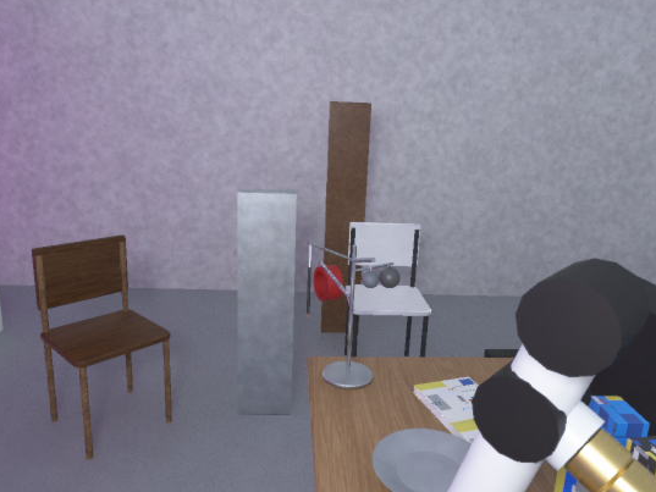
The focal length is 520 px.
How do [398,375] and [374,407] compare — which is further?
[398,375]

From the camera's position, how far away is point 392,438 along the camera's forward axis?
111.9 cm

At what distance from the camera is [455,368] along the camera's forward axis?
148.2cm

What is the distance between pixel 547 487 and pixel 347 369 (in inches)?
21.61

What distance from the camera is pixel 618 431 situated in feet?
3.148

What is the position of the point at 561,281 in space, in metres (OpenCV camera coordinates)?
(0.235, 0.036, 0.525)

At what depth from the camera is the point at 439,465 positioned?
41.92 inches

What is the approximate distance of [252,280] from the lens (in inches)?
94.76

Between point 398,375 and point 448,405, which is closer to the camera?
point 448,405

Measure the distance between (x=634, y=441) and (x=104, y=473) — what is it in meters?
2.033

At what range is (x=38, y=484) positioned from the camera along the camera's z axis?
207.1 centimetres

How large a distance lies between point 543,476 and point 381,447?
1.068 feet

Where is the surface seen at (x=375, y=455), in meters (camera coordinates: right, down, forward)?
(0.096, 0.427, 1.058)

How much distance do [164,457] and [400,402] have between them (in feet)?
4.632

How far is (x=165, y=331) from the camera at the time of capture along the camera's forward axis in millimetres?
2412

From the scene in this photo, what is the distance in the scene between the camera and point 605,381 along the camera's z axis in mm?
2417

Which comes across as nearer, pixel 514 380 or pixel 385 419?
pixel 514 380
